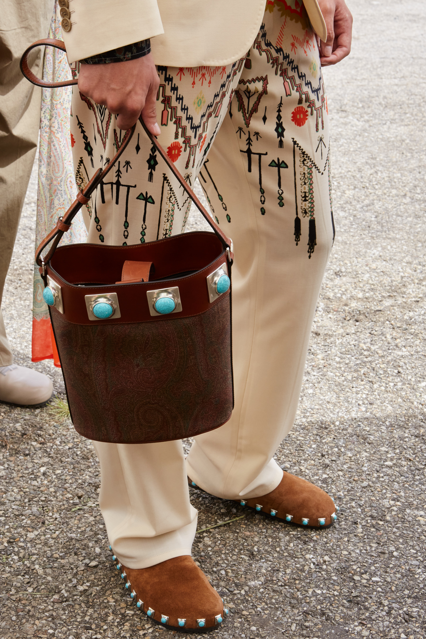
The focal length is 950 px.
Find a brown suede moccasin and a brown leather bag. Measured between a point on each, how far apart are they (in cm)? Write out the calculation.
Brown suede moccasin: pixel (295, 503), depth ≈ 142.3 cm
Brown leather bag: pixel (139, 324), depth ≈ 100.8 cm
Offset in the image plane ≈ 33.9 cm
Depth offset = 142.3 - 100.8 = 41.5 cm
Straight-line distance = √(offset in the image plane² + depth offset²) = √(33.9² + 41.5²) = 53.6 cm
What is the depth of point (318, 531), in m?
1.422
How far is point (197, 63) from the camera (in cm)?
101.1
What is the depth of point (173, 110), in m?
1.032
